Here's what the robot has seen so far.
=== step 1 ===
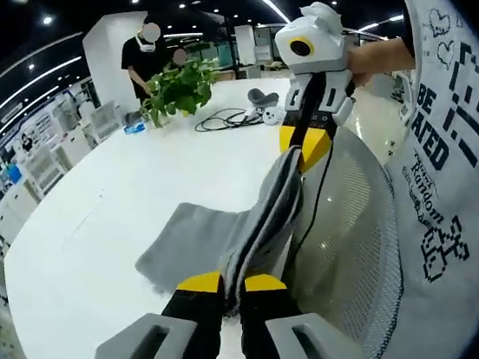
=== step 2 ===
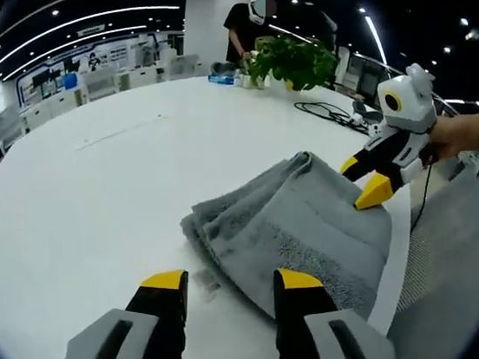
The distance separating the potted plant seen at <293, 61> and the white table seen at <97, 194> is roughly 72.2 cm.
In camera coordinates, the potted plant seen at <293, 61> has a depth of 57.7 cm.
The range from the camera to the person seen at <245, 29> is 127.9 cm.
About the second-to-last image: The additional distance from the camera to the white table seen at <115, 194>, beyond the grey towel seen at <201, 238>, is 16.3 cm.
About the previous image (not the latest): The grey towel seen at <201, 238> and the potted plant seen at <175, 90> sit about 65.0 cm from each other.
